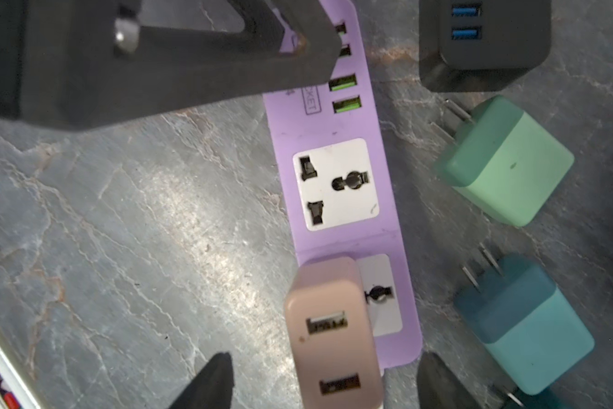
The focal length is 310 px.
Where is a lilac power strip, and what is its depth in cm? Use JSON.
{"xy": [323, 121], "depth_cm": 13.9}
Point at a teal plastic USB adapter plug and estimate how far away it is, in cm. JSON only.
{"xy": [519, 314], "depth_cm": 14.0}
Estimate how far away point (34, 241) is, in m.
0.180
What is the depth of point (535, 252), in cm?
16.6
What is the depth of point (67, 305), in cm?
18.0
